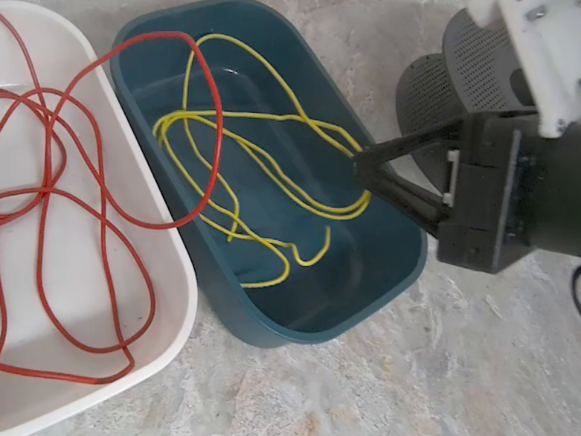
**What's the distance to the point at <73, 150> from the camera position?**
Depth: 335 mm.

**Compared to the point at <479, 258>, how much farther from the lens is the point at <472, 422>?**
163 mm behind.

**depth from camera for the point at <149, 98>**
The camera is 397 mm from the point at <149, 98>.

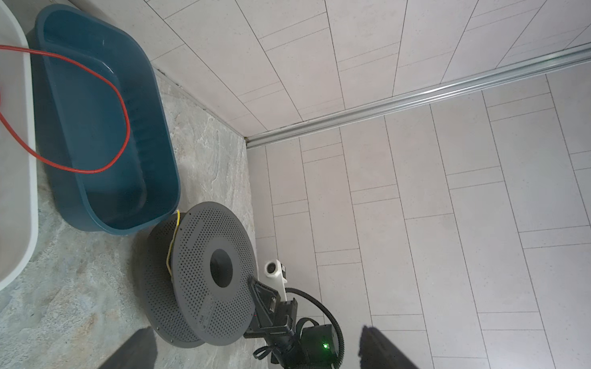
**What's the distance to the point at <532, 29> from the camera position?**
Depth: 648 mm.

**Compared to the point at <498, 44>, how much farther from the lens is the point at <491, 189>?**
104 mm behind.

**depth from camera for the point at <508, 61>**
The camera is 762 mm from the point at <508, 61>.

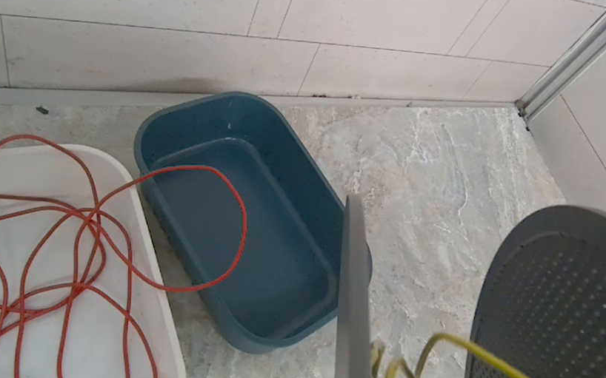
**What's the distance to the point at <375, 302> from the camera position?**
Depth: 546 mm.

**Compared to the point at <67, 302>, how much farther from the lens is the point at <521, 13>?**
252 mm behind.

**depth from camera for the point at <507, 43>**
The camera is 739 mm from the point at <507, 43>.

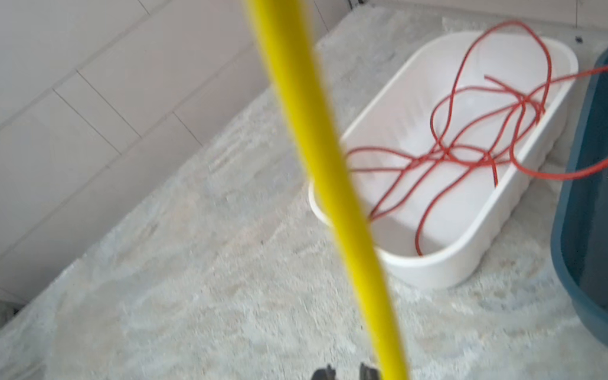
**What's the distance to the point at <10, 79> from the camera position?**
Depth: 544 mm.

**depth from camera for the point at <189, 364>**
The camera is 397 mm from the point at <189, 364>.

